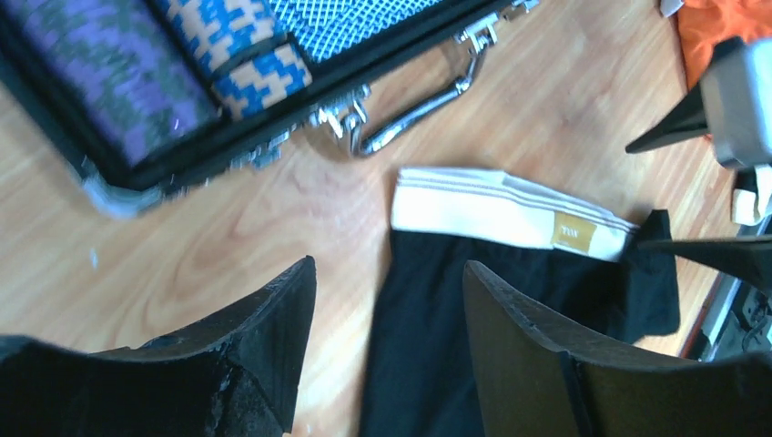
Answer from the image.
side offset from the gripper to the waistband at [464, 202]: Right by 1.8 inches.
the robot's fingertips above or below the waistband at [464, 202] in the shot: Below.
